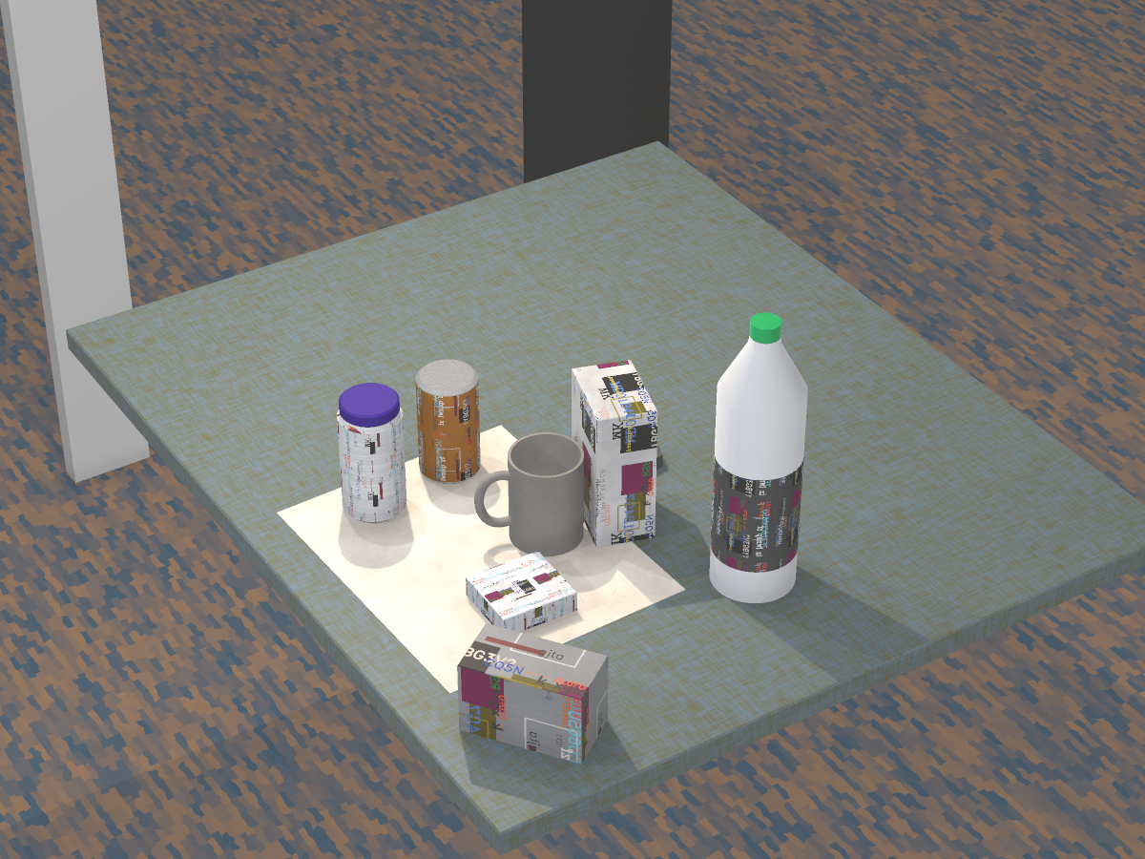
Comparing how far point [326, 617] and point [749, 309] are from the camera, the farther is point [749, 309].
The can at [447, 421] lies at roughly 2.7 m from the camera.
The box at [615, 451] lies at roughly 2.6 m from the camera.
